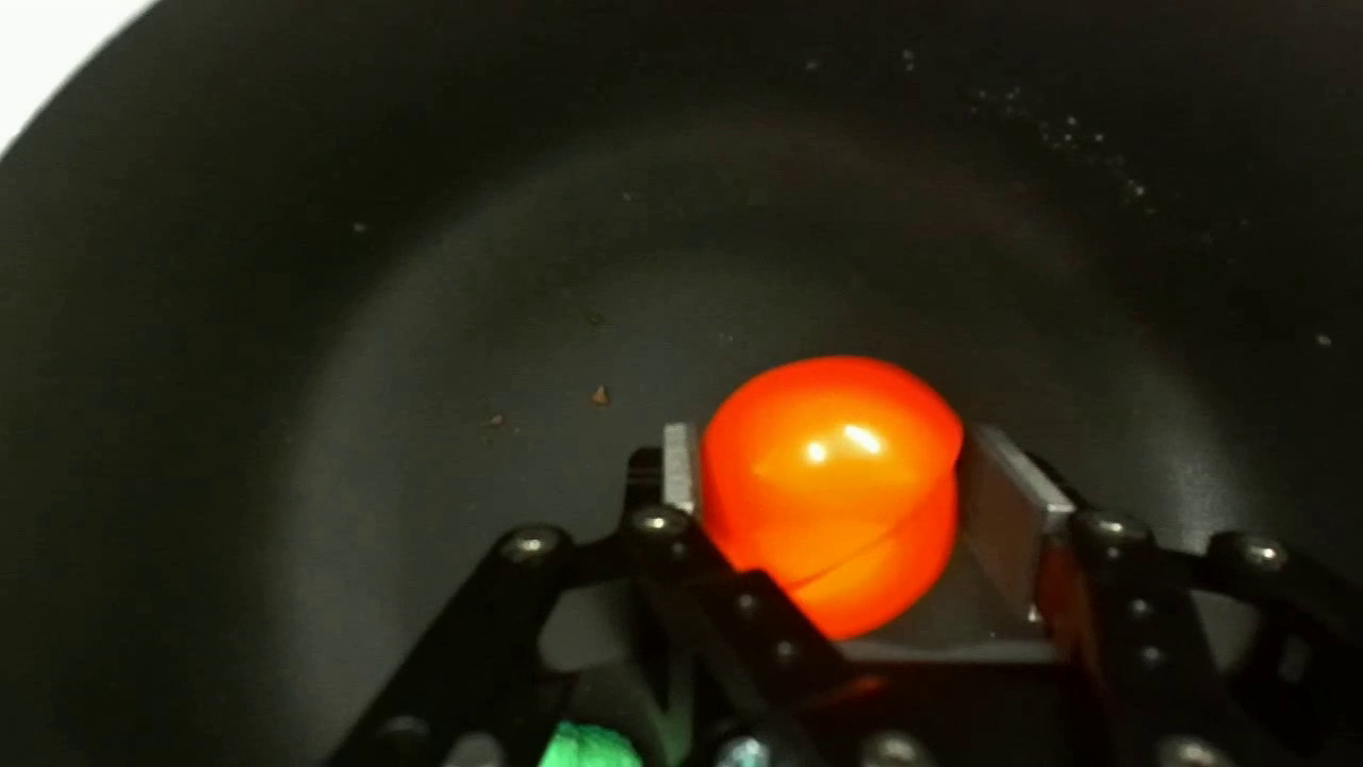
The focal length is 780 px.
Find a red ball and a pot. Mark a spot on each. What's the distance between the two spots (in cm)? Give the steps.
Red ball: at (831, 490), depth ≈ 14.9 cm
Pot: at (457, 319), depth ≈ 18.9 cm
Offset across the image ≈ 9.0 cm
Depth offset = 18.9 − 14.9 = 4.0 cm
Distance = √(offset across the image² + depth offset²) = √(9.0² + 4.0²) = 9.8 cm
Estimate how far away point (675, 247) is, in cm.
18.8
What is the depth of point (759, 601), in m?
0.098
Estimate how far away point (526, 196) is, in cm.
17.5
